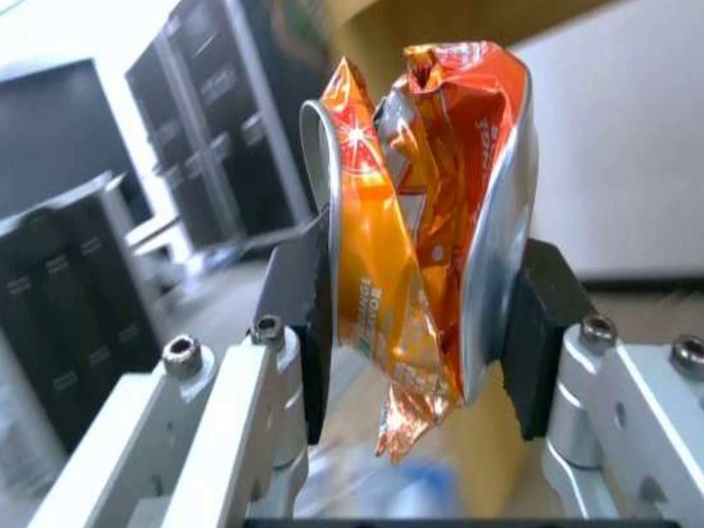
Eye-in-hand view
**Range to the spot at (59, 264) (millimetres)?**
1422 mm

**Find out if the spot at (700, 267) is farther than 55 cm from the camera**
yes

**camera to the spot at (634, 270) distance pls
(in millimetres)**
1029 mm

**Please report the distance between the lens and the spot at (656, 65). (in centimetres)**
85.2 cm

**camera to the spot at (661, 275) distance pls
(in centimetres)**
98.4 cm

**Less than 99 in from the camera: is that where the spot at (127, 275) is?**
yes

